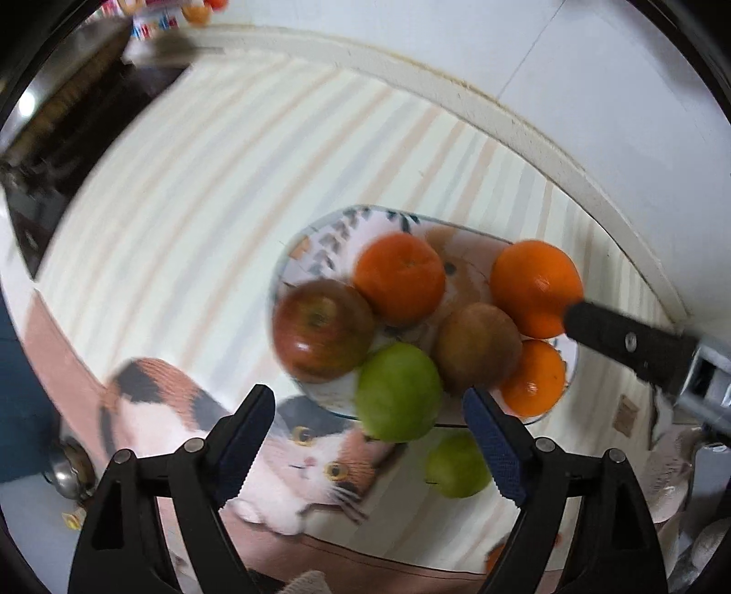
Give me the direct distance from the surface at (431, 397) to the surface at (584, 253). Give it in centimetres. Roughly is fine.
30
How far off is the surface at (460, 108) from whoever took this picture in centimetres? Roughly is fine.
26
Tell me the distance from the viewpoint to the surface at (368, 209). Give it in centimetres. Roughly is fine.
21
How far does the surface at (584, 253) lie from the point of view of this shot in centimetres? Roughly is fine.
27
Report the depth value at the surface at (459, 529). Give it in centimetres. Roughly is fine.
20
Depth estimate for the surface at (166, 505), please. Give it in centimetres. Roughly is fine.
16
